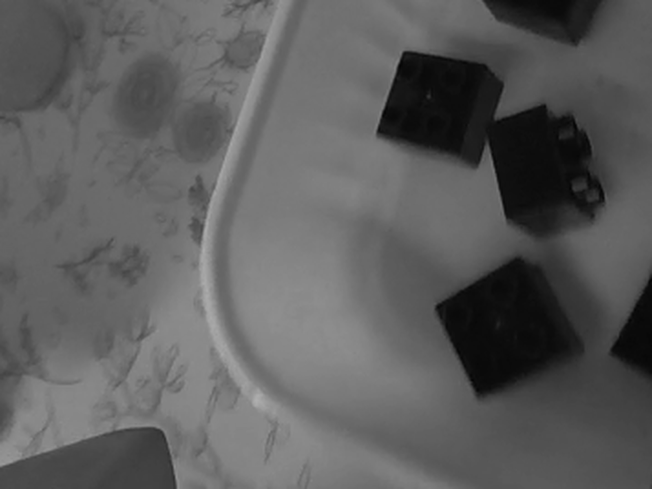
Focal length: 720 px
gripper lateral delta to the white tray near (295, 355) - Left 3.3 centimeters.
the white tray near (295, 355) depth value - 21.0 centimeters.
